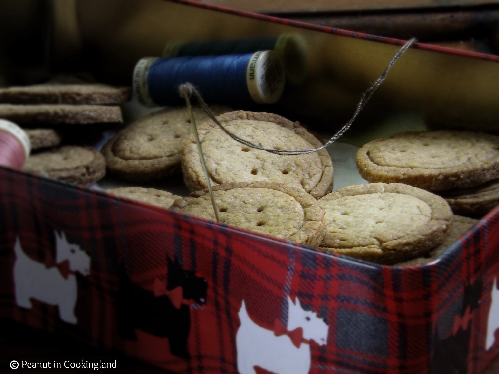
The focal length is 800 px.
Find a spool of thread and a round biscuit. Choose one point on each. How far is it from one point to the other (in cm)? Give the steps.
Spool of thread: at (210, 79), depth ≈ 30.6 cm
Round biscuit: at (261, 210), depth ≈ 29.1 cm
Offset in the image plane ≈ 5.4 cm
Depth offset = 30.6 - 29.1 = 1.5 cm
Total distance = √(offset in the image plane² + depth offset²) = √(5.4² + 1.5²) = 5.6 cm
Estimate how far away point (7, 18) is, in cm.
30.2
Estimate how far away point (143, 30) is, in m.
0.330
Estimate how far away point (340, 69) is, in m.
0.328
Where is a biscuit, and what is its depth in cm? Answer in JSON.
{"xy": [255, 160], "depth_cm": 30.7}
